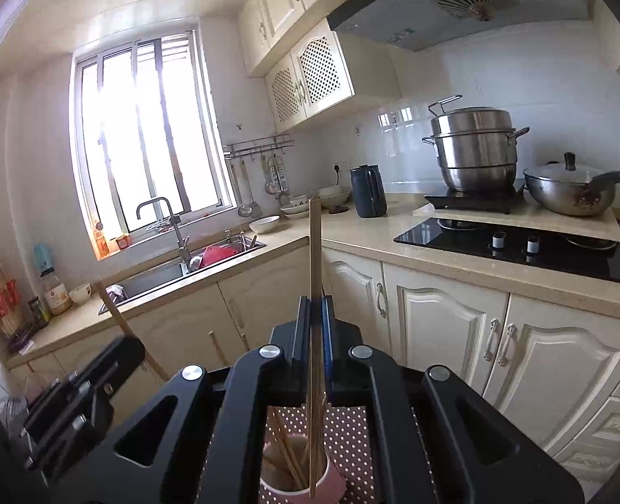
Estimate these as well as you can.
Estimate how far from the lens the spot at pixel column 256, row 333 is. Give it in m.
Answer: Around 1.031 m.
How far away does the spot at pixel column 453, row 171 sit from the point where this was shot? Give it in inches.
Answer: 24.8 in or so.
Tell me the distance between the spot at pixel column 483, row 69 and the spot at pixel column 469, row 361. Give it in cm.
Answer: It comes to 106.7 cm.
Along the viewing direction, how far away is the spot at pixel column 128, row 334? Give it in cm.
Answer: Looks like 11.2 cm.
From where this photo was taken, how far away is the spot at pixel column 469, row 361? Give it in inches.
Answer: It's about 22.2 in away.
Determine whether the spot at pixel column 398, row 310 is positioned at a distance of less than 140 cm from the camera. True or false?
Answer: true
